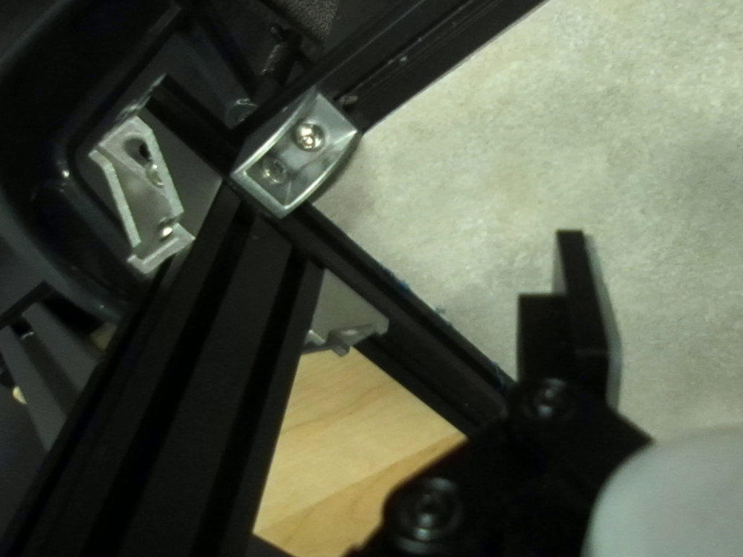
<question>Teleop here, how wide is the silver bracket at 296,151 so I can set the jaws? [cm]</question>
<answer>2.3 cm</answer>
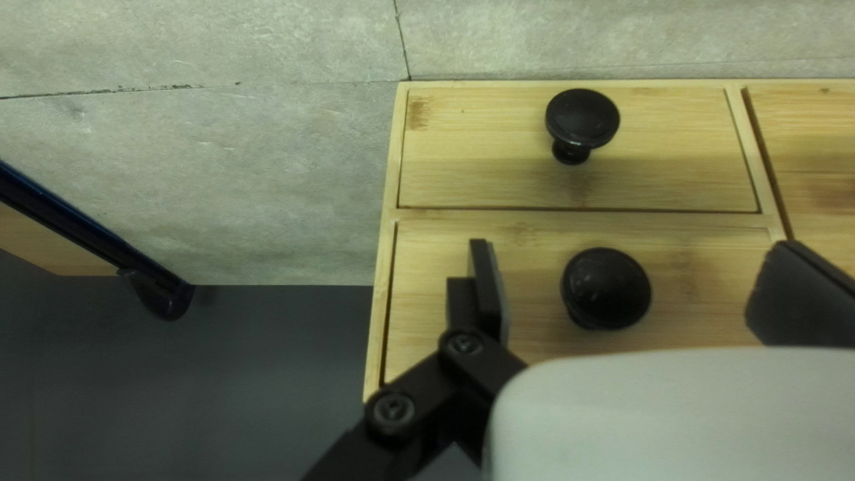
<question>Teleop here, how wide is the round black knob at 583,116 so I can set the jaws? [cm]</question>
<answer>3.0 cm</answer>
